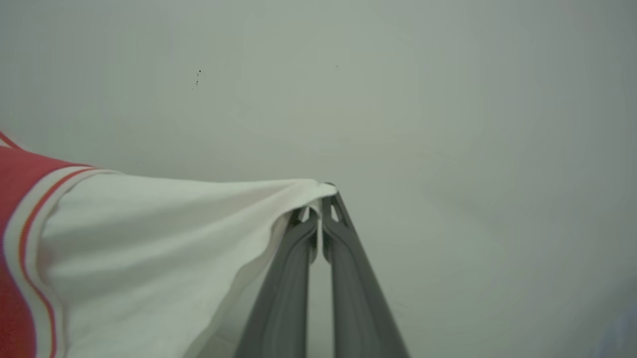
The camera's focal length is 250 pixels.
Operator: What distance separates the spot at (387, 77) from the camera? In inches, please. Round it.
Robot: Roughly 18 in.
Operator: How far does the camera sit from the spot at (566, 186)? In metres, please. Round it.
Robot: Estimated at 0.40 m.
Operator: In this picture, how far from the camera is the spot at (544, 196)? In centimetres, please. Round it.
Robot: The spot at (544, 196) sits about 41 cm away.
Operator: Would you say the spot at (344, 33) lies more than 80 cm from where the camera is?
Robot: No.
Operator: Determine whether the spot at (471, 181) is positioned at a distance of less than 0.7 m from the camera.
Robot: Yes.
